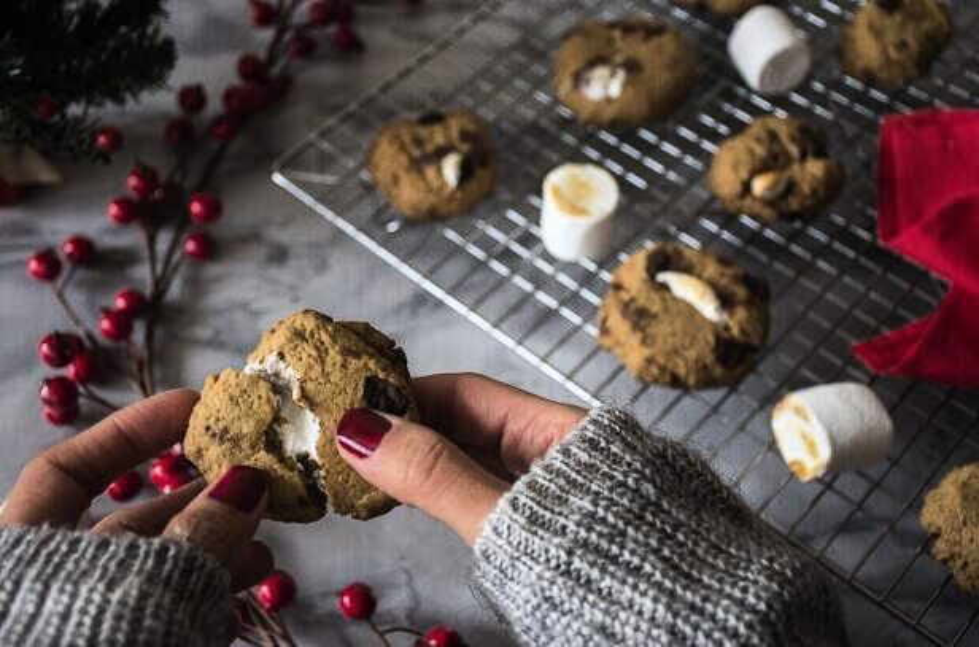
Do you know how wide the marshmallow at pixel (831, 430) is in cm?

2.9

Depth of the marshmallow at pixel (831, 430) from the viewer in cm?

43.6

